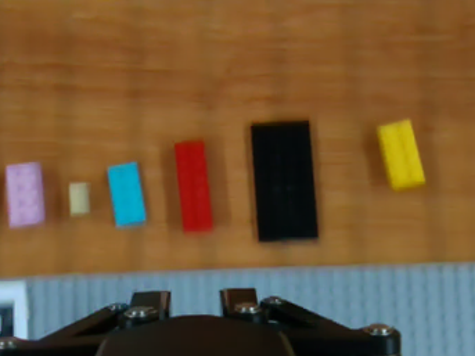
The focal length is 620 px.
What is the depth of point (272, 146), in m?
0.341
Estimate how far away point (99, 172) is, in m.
0.351
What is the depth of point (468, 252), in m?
0.333
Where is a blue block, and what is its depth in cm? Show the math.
Location: (126, 191)
Edge pixels: (122, 165), (131, 224)
Size in the image = √((131 - 122)² + (224 - 165)²) = 60 px
True size ≈ 3.3 cm
Distance = focal length · true size / size in the image = 620 · 3.3 / 60 = 34.1 cm
